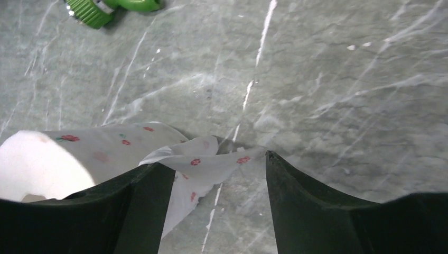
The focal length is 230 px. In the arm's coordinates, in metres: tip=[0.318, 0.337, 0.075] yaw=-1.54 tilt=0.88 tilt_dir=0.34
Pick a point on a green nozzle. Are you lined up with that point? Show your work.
Green nozzle: pixel (92, 11)
Spot straight below the gripper: (245, 143)
Offset right in the picture ~ -0.140 m
Offset up in the picture ~ 0.122 m
Picture right, in the arm's axes = (cos(yaw), sin(yaw)) = (cos(-1.54), sin(-1.54)) = (0.031, -1.000)
Picture up, in the arm's axes = (-sin(yaw), cos(yaw)) = (1.000, 0.031)
Move = offset right * picture right + offset up * picture up = -0.140 * (0.031, -1.000) + 0.122 * (1.000, 0.031) = (0.118, 0.144) m
Target = tip + move = (0.318, 0.337) + (0.118, 0.144) = (0.436, 0.481) m
Length of the move = sqrt(0.118**2 + 0.144**2) = 0.186 m
Lined up (within 0.02 m)? 0.186 >= 0.02, so no
